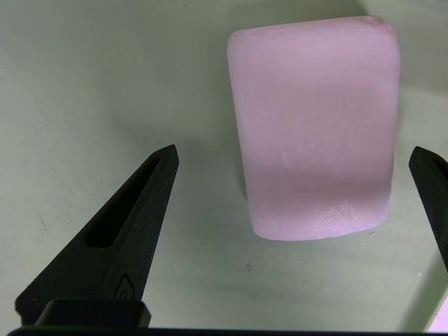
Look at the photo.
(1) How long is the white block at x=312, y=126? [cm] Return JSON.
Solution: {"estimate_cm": 8.5}
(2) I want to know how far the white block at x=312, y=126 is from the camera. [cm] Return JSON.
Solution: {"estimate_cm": 10.9}
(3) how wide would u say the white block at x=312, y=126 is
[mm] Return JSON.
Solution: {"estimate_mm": 58}
